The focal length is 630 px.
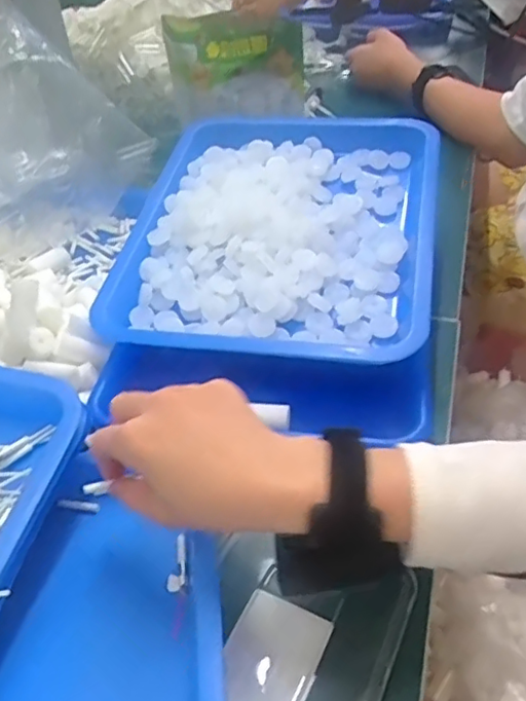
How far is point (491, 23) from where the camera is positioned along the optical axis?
1.097 metres

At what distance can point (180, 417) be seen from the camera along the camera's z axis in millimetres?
321

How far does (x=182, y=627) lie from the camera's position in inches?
13.21

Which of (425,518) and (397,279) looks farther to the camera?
(397,279)

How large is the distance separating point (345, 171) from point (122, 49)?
0.592 metres

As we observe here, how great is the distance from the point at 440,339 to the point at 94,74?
0.770 meters

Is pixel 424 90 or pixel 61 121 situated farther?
pixel 424 90

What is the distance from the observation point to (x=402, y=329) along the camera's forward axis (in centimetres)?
47.7

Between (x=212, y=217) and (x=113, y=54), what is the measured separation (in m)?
0.632

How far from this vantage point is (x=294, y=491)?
0.990ft

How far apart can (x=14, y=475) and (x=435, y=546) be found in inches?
9.69

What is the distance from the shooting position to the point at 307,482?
0.996 ft

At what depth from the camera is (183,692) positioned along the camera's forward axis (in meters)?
0.301

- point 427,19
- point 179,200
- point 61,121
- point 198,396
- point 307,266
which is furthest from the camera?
point 427,19

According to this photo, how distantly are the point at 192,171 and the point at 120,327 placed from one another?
0.218 metres

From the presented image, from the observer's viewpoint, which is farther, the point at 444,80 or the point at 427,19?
the point at 427,19

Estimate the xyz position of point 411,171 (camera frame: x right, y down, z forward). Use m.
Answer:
(0.144, -0.174, 0.616)

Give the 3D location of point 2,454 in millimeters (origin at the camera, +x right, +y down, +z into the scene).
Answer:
(-165, 66, 395)

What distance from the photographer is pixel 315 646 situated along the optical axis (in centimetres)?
34.6

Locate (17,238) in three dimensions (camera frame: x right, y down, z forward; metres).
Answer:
(-0.272, -0.124, 0.695)

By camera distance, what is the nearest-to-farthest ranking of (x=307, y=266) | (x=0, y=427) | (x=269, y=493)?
(x=269, y=493) < (x=0, y=427) < (x=307, y=266)

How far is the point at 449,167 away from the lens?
2.710 feet

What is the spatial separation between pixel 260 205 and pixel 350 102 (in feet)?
1.779
